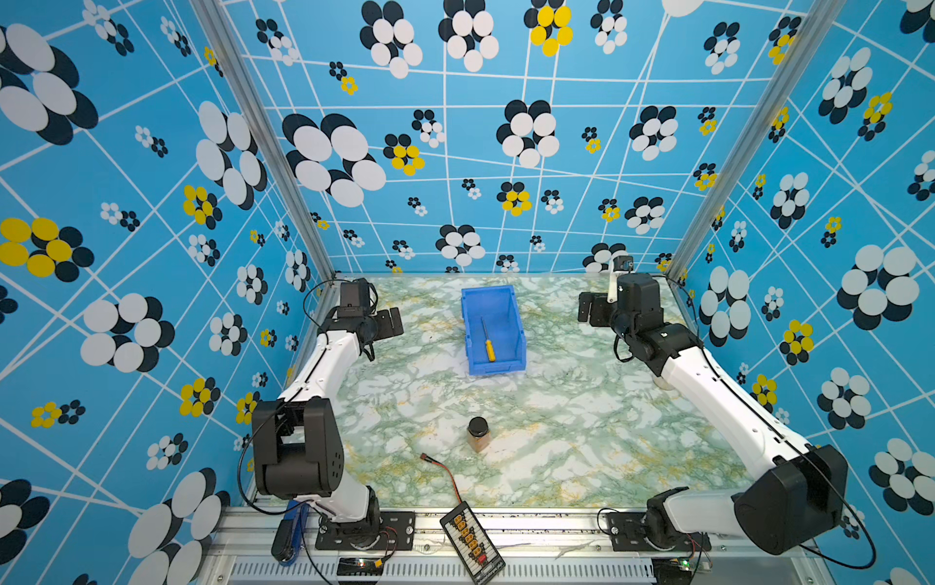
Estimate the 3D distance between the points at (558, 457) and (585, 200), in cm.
71.1
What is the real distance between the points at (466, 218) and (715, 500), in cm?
88.5
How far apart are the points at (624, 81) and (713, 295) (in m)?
0.64
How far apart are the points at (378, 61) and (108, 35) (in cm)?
43.8
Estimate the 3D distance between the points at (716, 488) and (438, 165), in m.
1.03
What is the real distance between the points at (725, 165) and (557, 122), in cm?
47.0
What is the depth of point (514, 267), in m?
1.25
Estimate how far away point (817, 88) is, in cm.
72.7
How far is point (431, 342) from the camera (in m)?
1.06
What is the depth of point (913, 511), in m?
0.57
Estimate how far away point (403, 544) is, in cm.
73.6
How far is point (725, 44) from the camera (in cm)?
75.6
